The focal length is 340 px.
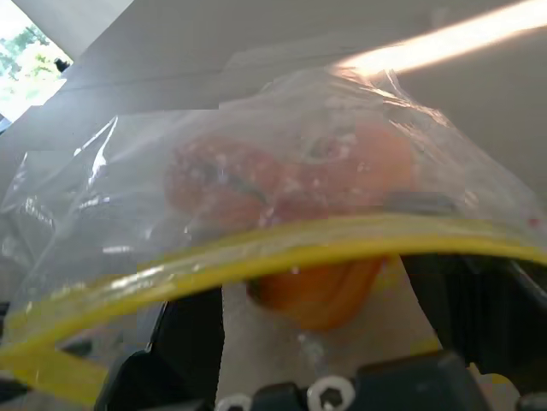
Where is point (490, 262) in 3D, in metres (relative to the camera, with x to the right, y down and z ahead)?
(0.041, 0.011, 0.062)

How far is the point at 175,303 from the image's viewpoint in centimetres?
7.0

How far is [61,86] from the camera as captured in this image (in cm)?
48.8

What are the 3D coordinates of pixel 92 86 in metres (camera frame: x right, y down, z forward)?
(-0.237, -0.159, 0.450)

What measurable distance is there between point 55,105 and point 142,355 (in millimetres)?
492

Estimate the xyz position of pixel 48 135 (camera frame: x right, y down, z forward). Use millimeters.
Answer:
(-260, -82, 393)

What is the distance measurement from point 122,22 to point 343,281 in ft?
2.200

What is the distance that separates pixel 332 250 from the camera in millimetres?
73

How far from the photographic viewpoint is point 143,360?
6.1cm

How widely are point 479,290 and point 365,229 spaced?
0.081ft

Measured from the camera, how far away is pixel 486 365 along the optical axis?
0.067 m

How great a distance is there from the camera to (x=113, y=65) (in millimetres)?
477

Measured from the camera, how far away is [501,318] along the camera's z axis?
0.062 metres

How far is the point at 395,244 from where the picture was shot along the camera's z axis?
6.8cm

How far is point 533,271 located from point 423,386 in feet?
0.101

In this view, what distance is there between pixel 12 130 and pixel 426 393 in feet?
1.763

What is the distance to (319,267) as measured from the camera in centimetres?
9.7
